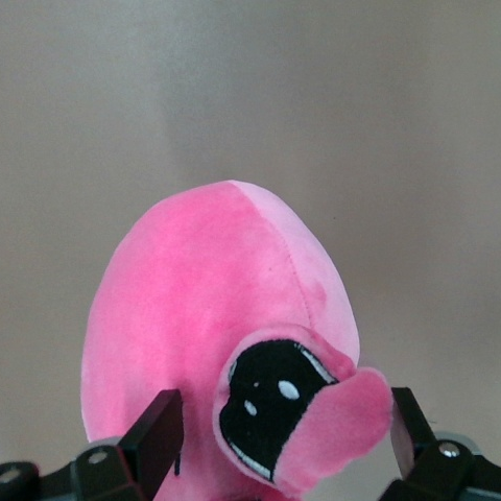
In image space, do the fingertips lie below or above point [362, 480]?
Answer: Above
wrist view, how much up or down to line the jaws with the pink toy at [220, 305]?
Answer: Up by 4.3 cm
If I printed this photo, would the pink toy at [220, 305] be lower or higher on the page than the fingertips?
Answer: Higher
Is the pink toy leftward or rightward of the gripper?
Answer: Left
